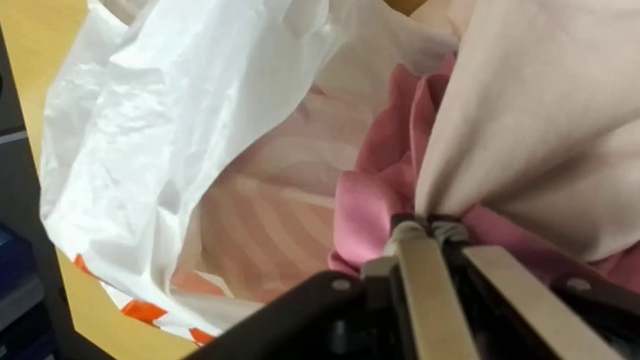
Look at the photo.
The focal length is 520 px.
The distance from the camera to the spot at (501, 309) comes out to 10.1 centimetres.
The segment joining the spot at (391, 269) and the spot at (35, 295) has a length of 399.8 centimetres.
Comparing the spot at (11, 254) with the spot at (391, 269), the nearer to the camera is the spot at (391, 269).
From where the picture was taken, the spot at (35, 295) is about 354.3 centimetres away.
